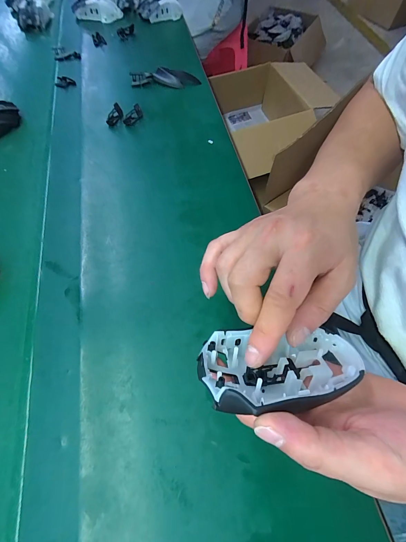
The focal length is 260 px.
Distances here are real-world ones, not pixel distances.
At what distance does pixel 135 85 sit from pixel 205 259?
18.19 inches

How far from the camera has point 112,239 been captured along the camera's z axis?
1.126 ft

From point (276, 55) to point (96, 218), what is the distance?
5.564 ft

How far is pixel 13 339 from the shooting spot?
0.29 meters

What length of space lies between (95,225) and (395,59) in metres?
0.40

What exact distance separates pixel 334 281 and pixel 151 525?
251 mm

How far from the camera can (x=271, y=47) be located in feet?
4.69

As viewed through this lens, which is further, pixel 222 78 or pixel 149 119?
pixel 222 78

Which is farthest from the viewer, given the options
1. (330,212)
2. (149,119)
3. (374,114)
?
(149,119)

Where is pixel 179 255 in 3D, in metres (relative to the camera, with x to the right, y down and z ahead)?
(-0.031, -0.020, 0.339)

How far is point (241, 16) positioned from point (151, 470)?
4.960 ft

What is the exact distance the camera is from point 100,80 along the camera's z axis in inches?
19.79

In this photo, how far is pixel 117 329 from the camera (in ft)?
0.95

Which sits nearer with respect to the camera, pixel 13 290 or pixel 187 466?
pixel 187 466

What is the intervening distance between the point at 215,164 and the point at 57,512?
45.1 centimetres

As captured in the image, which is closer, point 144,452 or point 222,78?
point 144,452

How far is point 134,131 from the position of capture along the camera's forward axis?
44.2cm

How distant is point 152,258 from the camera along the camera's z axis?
13.23 inches

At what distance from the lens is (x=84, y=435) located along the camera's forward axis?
242mm

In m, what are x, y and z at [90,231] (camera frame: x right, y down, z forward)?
(-0.150, -0.052, 0.345)

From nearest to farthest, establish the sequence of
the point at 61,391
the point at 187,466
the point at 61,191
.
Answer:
1. the point at 187,466
2. the point at 61,391
3. the point at 61,191

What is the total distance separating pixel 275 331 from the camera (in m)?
0.18

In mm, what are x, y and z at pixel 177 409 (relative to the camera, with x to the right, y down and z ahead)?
(-25, 137, 256)
